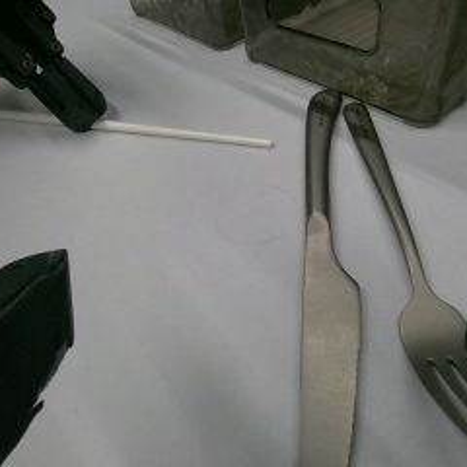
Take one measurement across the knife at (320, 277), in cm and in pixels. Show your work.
Real span ≈ 1.8 cm
Edges: (304, 277), (351, 279)
Span in pixels = √((351 - 304)² + (279 - 277)²) = 47 px
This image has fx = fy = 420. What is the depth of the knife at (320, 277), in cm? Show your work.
Depth = focal length × real span / span in pixels = 420 × 1.8 / 47 = 16.1 cm
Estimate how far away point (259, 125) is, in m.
0.246
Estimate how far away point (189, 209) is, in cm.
20.9
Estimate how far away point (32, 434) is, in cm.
14.5
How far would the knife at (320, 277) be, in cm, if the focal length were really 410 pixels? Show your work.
Depth = focal length × real span / span in pixels = 410 × 1.8 / 47 = 15.7 cm
